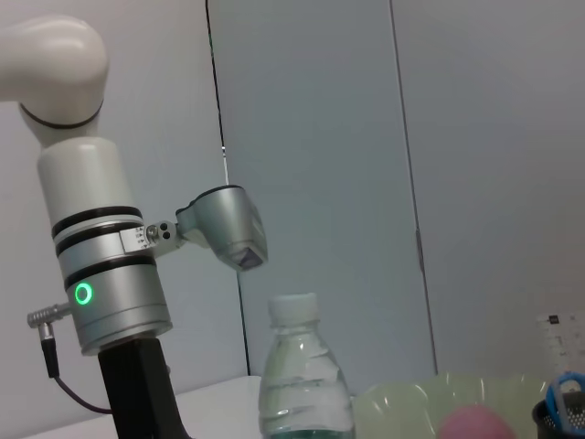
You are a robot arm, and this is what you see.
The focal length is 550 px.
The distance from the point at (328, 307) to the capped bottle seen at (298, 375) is 16.8 inches.
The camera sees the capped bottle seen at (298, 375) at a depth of 13.2 inches.
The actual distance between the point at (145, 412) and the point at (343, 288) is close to 16.7 inches.
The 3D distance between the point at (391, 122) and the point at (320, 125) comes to 5.0 inches.
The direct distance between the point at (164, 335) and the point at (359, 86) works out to 18.7 inches.
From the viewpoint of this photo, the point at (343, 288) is 28.9 inches away.
